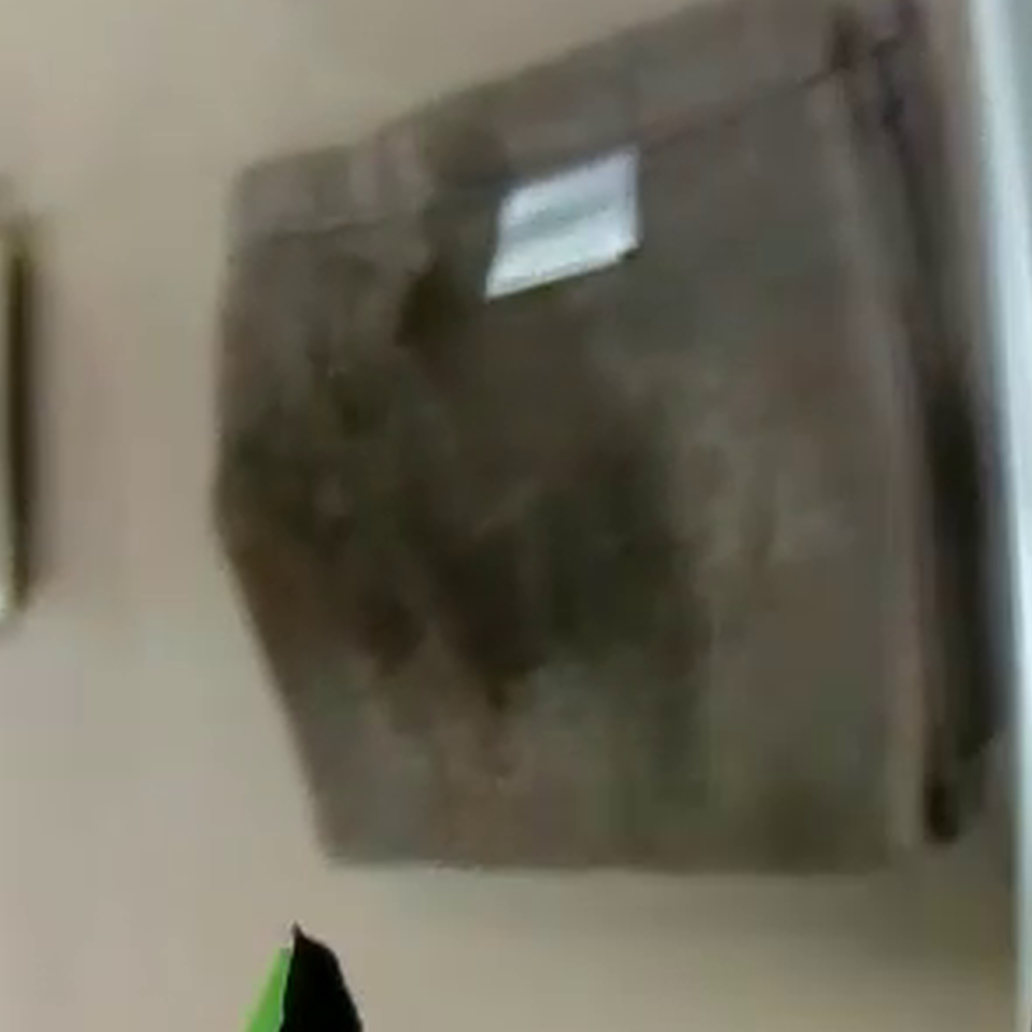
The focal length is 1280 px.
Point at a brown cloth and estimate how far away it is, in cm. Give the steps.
Pixel: (599, 554)
Opposite edges: (549, 63), (635, 867)
Apparent size = √((635 - 549)² + (867 - 63)²) = 809 px
Physical size ≈ 16.9 cm
Distance from the camera = focal length × physical size / apparent size = 1280 × 16.9 / 809 = 26.7 cm
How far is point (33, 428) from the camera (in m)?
0.34
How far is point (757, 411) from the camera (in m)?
0.24
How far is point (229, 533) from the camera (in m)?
0.28
